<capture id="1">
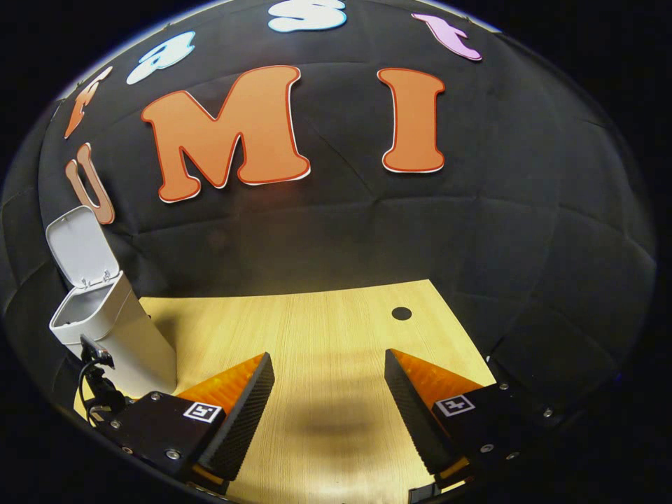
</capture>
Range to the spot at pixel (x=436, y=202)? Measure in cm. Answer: From the viewpoint of this photo, the spot at pixel (x=436, y=202) is 50.7 cm away.
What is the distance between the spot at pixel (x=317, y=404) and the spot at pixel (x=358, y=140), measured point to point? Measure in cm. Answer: The spot at pixel (x=317, y=404) and the spot at pixel (x=358, y=140) are 59.0 cm apart.
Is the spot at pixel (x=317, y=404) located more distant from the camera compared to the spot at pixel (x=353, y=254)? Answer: no
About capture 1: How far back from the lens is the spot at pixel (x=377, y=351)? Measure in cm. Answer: The scene depth at the spot at pixel (x=377, y=351) is 44.5 cm.
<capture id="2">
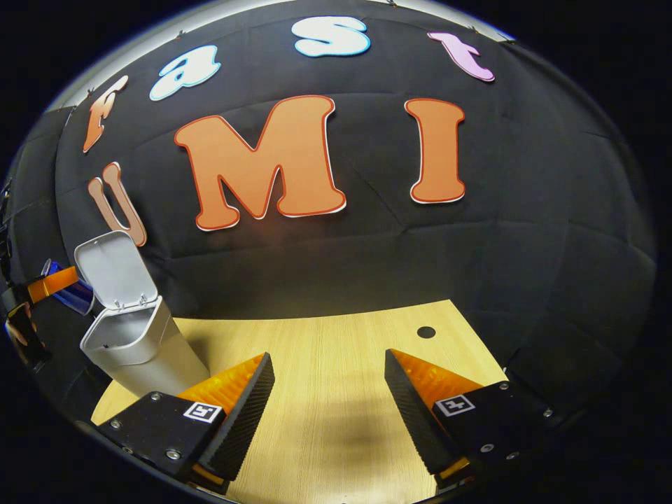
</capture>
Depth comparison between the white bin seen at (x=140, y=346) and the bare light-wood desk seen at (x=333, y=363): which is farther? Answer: Checking the white bin seen at (x=140, y=346) against the bare light-wood desk seen at (x=333, y=363), the farther from the camera turns out to be the bare light-wood desk.
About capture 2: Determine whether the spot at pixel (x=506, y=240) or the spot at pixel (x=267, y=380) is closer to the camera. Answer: The nearer to the camera, of the spot at pixel (x=506, y=240) and the spot at pixel (x=267, y=380), is the spot at pixel (x=267, y=380).
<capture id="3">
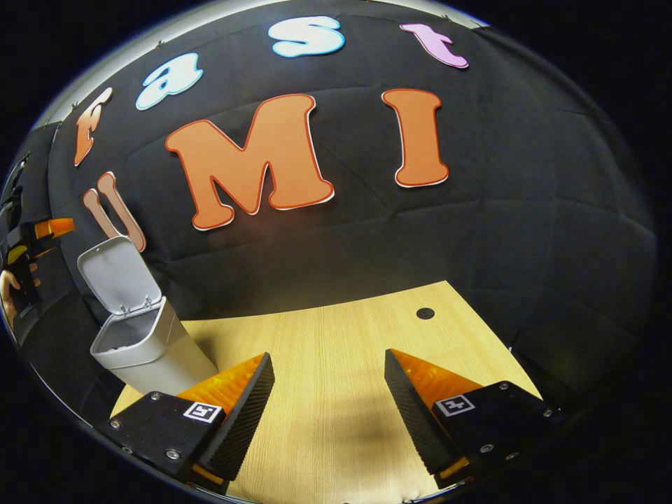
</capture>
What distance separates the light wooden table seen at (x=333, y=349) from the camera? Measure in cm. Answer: From where the picture was taken, the light wooden table seen at (x=333, y=349) is about 52.5 cm away.
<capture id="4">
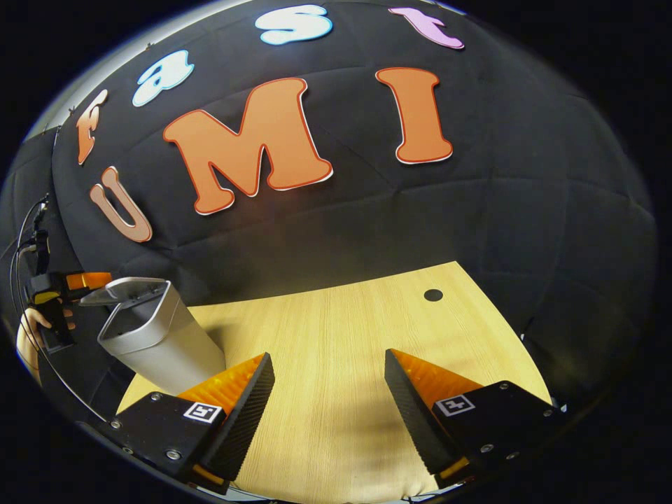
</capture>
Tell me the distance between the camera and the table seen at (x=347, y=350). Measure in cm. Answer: The z-distance from the camera to the table seen at (x=347, y=350) is 47.6 cm.
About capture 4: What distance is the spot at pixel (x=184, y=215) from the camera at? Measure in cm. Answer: The distance from the camera to the spot at pixel (x=184, y=215) is 50.0 cm.
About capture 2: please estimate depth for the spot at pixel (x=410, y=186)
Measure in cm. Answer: The distance from the camera to the spot at pixel (x=410, y=186) is 47.5 cm.
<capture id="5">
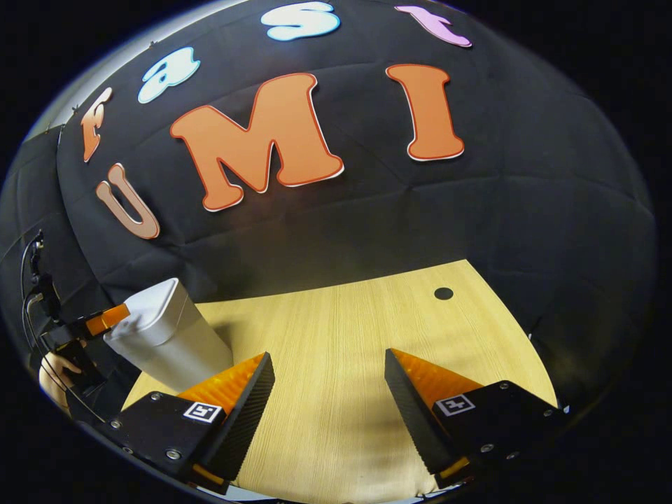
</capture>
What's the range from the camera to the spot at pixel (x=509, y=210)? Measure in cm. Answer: The z-distance from the camera to the spot at pixel (x=509, y=210) is 52.8 cm.
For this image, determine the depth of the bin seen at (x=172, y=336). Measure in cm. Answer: The z-distance from the camera to the bin seen at (x=172, y=336) is 30.9 cm.
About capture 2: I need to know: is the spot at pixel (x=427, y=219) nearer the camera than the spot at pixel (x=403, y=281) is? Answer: yes
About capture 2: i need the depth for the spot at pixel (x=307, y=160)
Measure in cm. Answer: The spot at pixel (x=307, y=160) is at a depth of 42.6 cm.
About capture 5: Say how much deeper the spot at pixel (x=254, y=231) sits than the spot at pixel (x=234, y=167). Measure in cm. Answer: The range offset of the spot at pixel (x=254, y=231) beyond the spot at pixel (x=234, y=167) is 11.5 cm.
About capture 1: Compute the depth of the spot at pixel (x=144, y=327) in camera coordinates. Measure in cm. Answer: The camera sees the spot at pixel (x=144, y=327) at a depth of 32.7 cm.
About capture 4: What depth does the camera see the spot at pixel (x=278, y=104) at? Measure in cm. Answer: The spot at pixel (x=278, y=104) lies at roughly 37.2 cm from the camera.
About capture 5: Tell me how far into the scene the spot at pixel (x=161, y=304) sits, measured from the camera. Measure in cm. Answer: The camera's distance to the spot at pixel (x=161, y=304) comes out to 31.6 cm.
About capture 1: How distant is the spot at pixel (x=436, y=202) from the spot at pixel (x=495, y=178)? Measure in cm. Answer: The real-world distance between the spot at pixel (x=495, y=178) and the spot at pixel (x=436, y=202) is approximately 21.1 cm.
